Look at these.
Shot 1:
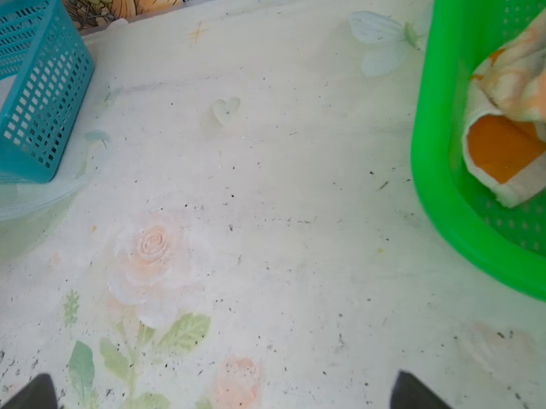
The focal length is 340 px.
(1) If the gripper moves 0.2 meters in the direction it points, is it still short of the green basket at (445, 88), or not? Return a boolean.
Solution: false
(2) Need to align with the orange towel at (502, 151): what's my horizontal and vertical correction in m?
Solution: right by 0.190 meters / up by 0.012 meters
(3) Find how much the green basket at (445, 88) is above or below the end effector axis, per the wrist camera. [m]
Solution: up by 0.055 meters
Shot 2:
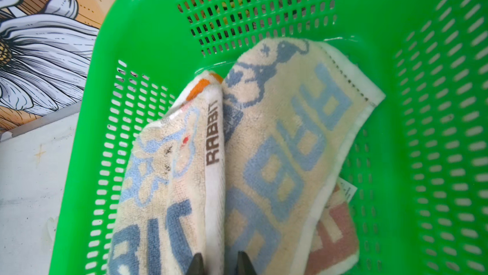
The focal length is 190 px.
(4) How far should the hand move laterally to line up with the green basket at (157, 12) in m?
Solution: left by 0.054 meters
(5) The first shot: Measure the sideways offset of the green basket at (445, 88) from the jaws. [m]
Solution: right by 0.123 meters
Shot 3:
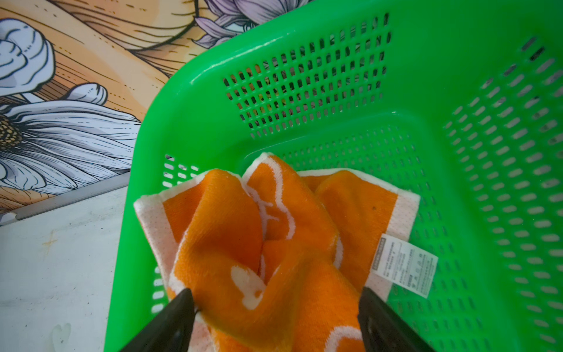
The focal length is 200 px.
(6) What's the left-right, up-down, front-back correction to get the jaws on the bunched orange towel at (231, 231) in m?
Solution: left by 0.028 meters / up by 0.002 meters / forward by 0.044 meters
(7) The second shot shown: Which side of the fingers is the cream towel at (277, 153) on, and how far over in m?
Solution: right by 0.036 meters
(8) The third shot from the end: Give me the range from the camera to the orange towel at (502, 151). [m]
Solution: about 0.226 meters
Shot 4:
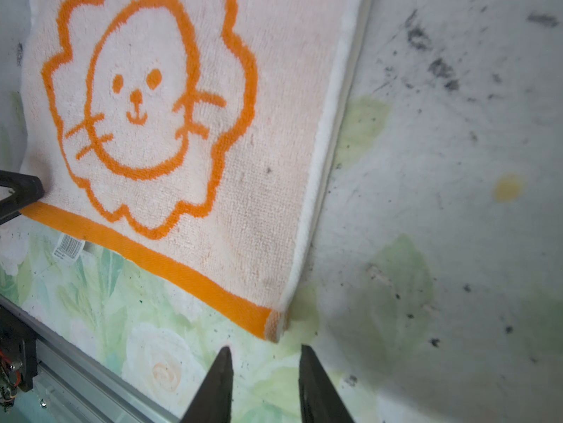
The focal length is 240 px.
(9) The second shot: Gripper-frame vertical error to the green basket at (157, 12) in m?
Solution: up by 0.113 meters
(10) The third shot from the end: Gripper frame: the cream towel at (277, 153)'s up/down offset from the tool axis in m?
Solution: up by 0.035 meters
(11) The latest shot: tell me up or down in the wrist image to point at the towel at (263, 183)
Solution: up
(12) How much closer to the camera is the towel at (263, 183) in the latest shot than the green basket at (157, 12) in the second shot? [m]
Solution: 0.062 meters
